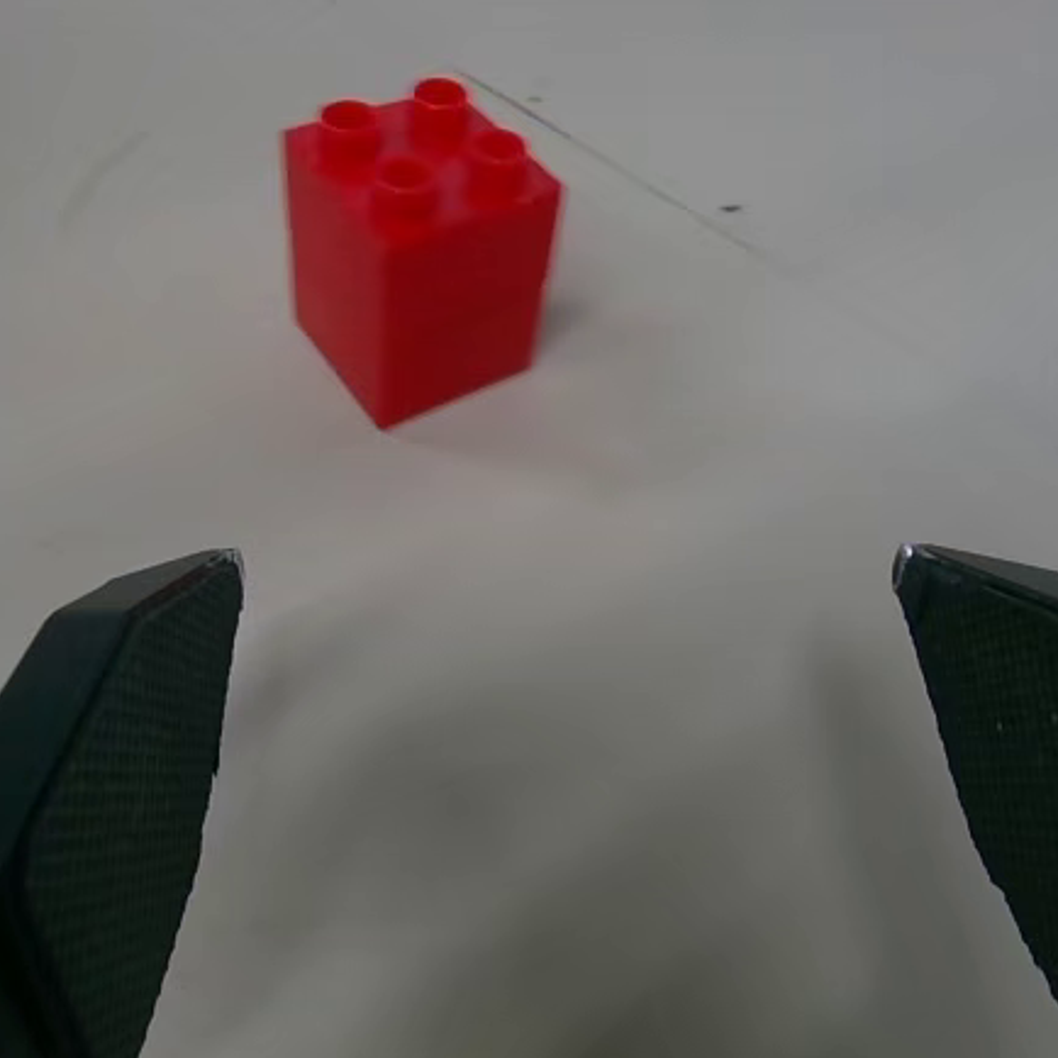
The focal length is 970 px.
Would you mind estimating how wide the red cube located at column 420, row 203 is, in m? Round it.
Maybe 0.04 m.
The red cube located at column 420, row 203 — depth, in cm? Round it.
13 cm.
